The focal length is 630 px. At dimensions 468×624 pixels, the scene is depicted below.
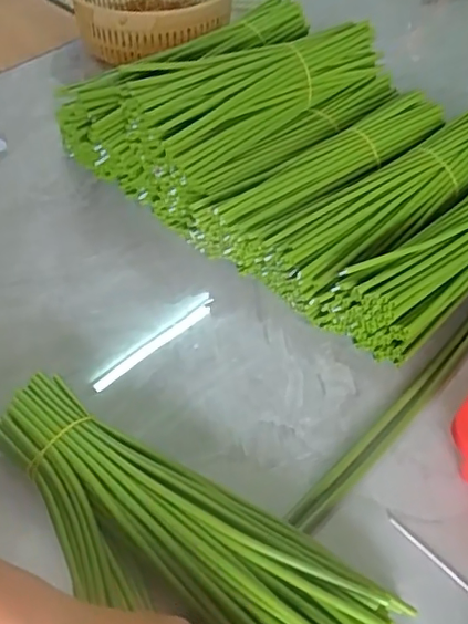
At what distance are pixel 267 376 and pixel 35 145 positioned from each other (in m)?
0.394

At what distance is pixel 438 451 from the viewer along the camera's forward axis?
44.6cm

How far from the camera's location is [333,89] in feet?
2.178

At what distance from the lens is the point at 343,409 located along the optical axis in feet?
1.524

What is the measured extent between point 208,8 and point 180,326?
17.61 inches

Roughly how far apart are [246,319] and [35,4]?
70.9cm

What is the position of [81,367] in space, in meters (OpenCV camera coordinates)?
(-0.121, 0.045, 0.484)

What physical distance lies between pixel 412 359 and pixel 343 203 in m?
0.150

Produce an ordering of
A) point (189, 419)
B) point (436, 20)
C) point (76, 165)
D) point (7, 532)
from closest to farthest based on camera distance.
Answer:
1. point (7, 532)
2. point (189, 419)
3. point (76, 165)
4. point (436, 20)

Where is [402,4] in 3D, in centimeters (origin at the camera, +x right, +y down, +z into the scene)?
(23.1, -42.6, 99.1)

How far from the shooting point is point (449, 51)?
86.8cm

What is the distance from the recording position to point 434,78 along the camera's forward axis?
82.1 cm

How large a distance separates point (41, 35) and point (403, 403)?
29.46 inches

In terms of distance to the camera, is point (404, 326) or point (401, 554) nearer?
point (401, 554)

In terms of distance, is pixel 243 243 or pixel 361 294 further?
pixel 243 243

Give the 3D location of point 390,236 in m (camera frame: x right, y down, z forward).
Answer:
(0.126, -0.059, 0.548)

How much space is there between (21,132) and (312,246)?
391 millimetres

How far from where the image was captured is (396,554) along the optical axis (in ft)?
1.278

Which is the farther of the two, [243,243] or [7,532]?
[243,243]

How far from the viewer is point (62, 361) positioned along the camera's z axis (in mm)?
482

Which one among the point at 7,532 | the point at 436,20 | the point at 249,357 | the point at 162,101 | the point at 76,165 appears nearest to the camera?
the point at 7,532

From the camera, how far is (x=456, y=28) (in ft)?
3.004

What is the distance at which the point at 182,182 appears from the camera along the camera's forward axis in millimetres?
554
